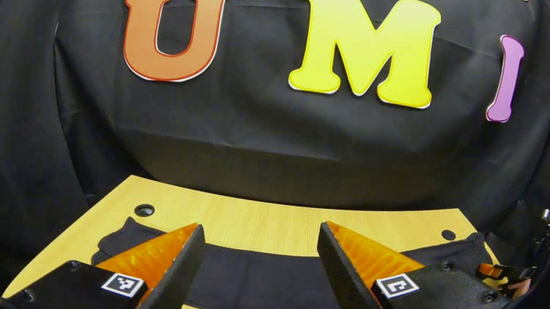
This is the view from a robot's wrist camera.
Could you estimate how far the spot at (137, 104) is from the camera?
52.1 centimeters

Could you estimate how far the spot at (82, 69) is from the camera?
46.3 centimeters

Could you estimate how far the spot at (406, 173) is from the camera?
55.1 centimeters

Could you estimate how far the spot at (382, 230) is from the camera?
54.5 centimeters

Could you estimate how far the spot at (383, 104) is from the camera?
47.1 centimeters

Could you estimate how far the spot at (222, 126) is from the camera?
52.7 centimeters

